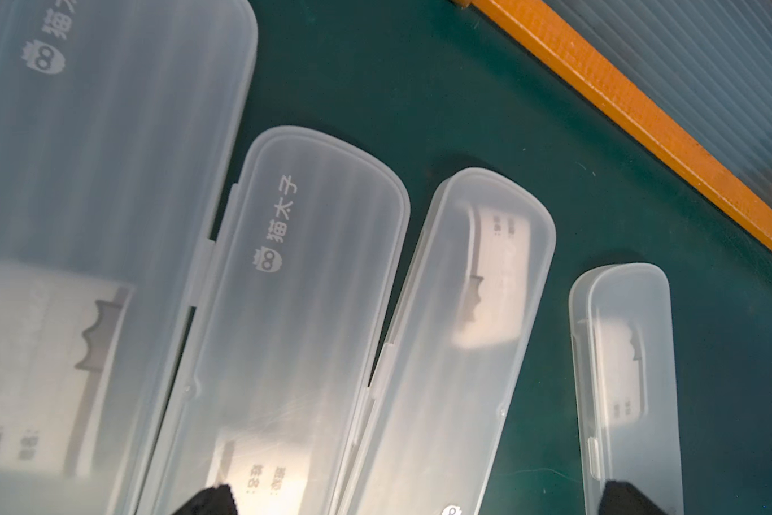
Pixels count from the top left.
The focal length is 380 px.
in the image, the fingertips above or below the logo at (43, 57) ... below
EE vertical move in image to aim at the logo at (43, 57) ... up
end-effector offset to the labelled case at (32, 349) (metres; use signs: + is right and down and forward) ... -0.13, -0.01, 0.04
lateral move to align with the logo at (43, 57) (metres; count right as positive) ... -0.13
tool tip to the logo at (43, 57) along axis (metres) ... 0.08
